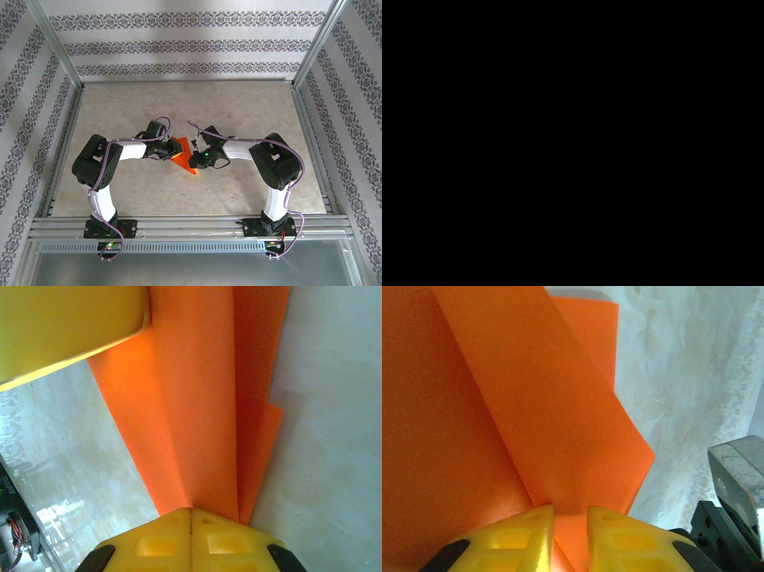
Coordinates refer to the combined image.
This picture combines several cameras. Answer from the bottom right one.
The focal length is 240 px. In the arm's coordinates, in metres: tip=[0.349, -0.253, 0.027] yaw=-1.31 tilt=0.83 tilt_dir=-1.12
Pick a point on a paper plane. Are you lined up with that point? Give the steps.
Paper plane: at (531, 405)
Going straight down, the gripper lands at: (565, 513)
Error right in the image ≈ -0.011 m
Error up in the image ≈ 0.045 m
Image right, in the arm's axes = (cos(yaw), sin(yaw)) = (cos(-1.31), sin(-1.31)) = (0.258, -0.966)
Image up, in the arm's axes = (-sin(yaw), cos(yaw)) = (0.966, 0.258)
Move = error right × image right + error up × image up = -0.011 × (0.258, -0.966) + 0.045 × (0.966, 0.258) = (0.041, 0.022) m
Goal = tip + move = (0.349, -0.253) + (0.041, 0.022) = (0.390, -0.231) m
Length of the move = √(0.041² + 0.022²) = 0.047 m
Lined up (within 0.02 m)? 0.047 ≥ 0.02, so no
